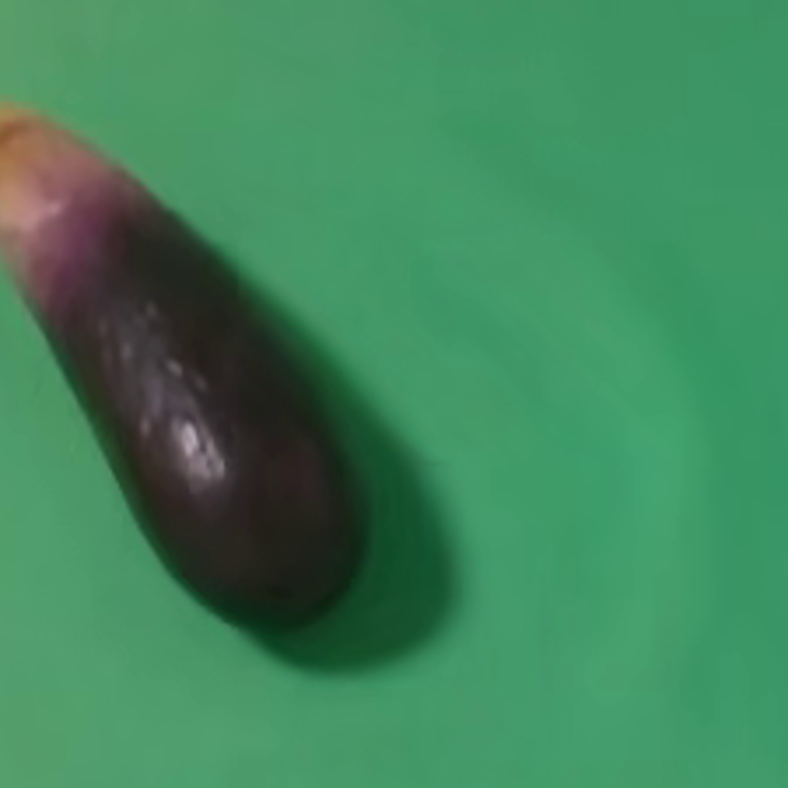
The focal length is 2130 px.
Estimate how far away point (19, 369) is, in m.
0.469
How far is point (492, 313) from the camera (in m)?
0.480
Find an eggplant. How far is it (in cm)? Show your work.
Pixel: (215, 429)
Edge pixels: (76, 385), (249, 292)
Apparent size = sqrt((249 - 76)^2 + (385 - 292)^2) = 196 px
Physical size ≈ 3.8 cm
Depth = focal length * physical size / apparent size = 2130 * 3.8 / 196 = 41.3 cm
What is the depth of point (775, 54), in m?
0.525
